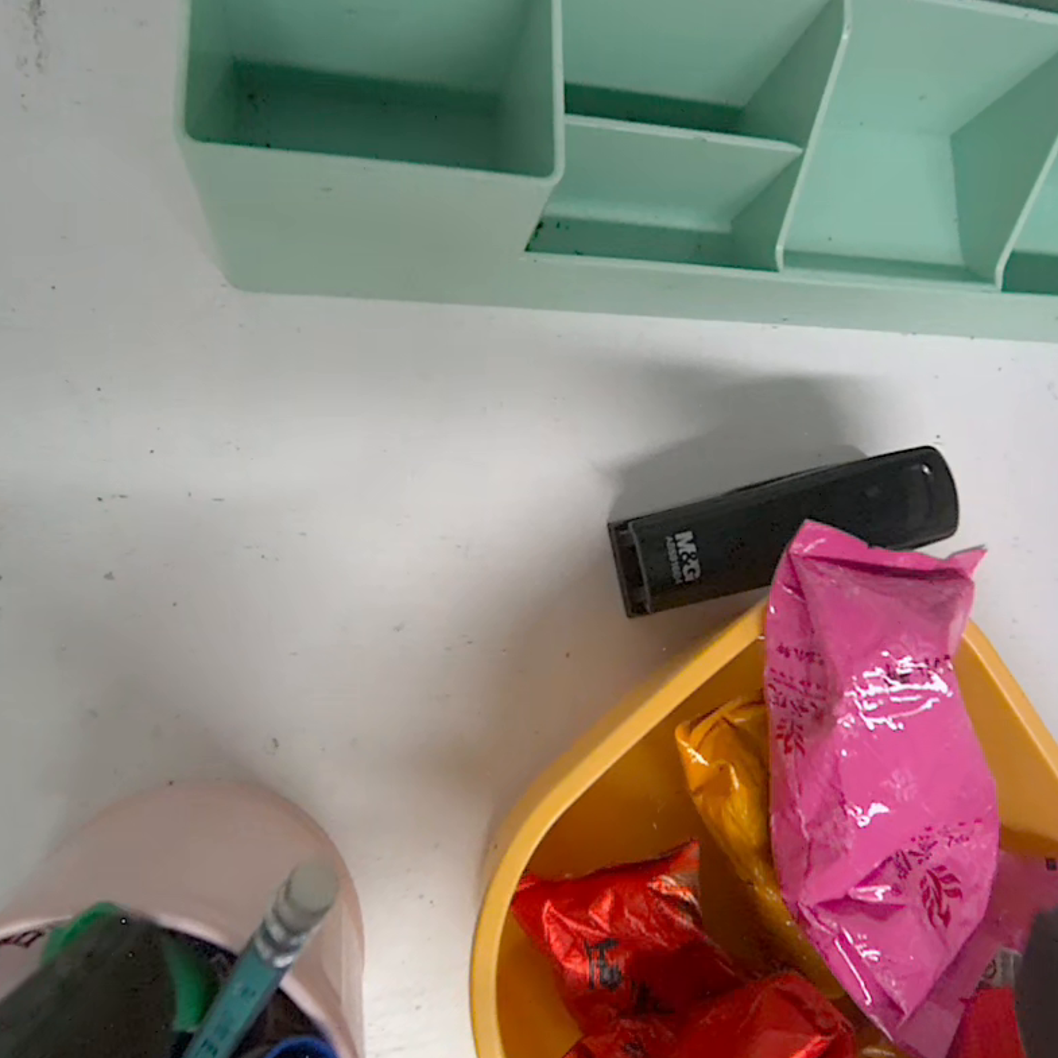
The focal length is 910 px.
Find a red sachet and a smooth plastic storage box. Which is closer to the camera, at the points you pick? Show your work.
Red sachet: at (620, 930), depth ≈ 23.6 cm
Smooth plastic storage box: at (890, 76), depth ≈ 28.4 cm
Comparison: 23.6 < 28.4
Answer: red sachet
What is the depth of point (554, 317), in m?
0.301
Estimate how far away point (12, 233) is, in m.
0.262
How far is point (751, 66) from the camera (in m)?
0.276
